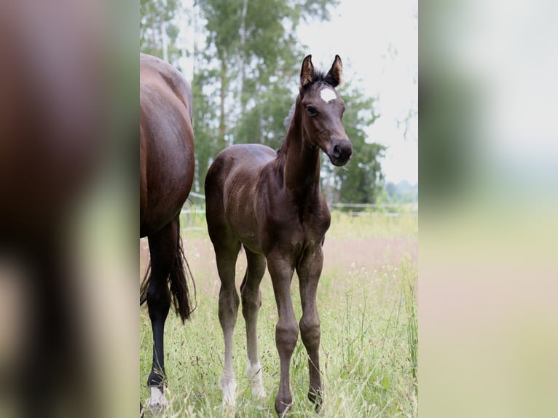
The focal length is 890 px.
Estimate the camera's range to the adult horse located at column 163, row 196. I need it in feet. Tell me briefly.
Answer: Depth: 12.3 feet.
